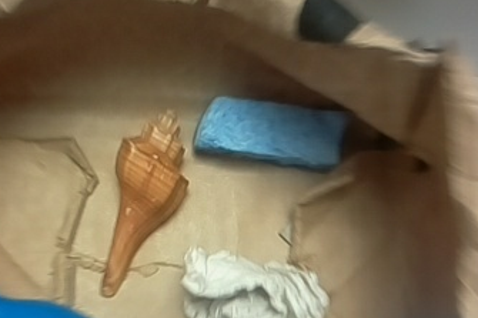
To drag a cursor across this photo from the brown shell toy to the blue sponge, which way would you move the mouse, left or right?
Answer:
right
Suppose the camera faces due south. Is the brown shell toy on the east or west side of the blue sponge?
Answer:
east
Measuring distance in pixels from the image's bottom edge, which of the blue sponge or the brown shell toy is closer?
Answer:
the brown shell toy
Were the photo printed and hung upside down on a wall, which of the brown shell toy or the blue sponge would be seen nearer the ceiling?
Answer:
the brown shell toy
